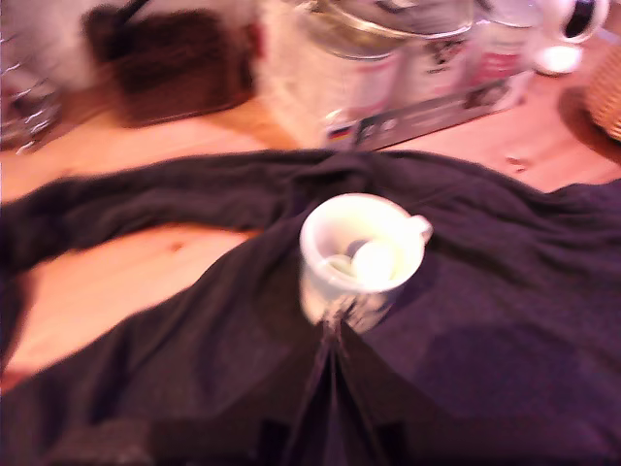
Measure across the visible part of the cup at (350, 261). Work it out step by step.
True span ≈ 7.6 cm
Opposite edges: (300, 243), (406, 282)
Span in the image = √((406 − 300)² + (282 − 243)²) = 113 px
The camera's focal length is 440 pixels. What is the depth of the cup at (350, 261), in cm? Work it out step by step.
Depth = focal length × true span / span in the image = 440 × 7.6 / 113 = 29.6 cm
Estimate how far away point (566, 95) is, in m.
0.616
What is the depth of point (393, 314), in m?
0.358
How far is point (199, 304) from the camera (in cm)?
33.0
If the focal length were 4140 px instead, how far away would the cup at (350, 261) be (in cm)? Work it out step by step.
Depth = focal length × true span / span in the image = 4140 × 7.6 / 113 = 278.4 cm
